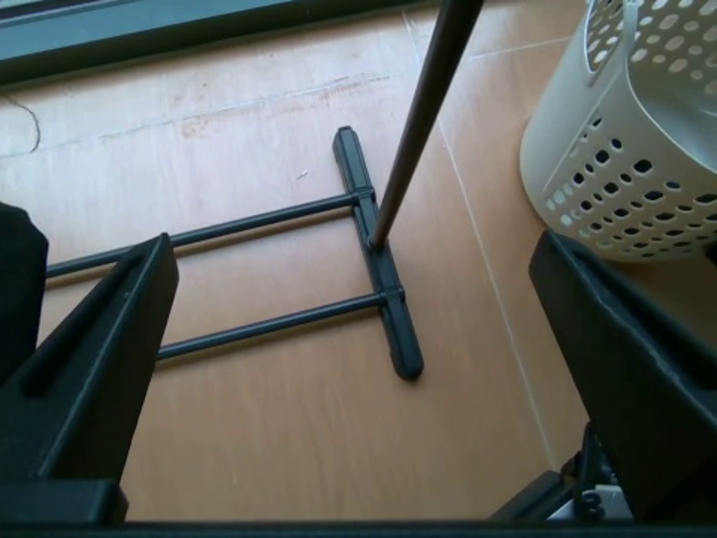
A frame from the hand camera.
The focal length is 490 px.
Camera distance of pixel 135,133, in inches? Approximately 31.1 inches.
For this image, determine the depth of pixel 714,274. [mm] I'd say 789 millimeters.
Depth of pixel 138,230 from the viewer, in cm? I'd say 74.5 centimeters.
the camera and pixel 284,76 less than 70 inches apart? Yep
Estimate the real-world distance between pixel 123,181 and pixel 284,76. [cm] Looks like 32.8 centimeters.
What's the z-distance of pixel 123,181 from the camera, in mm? Its depth is about 766 millimeters.
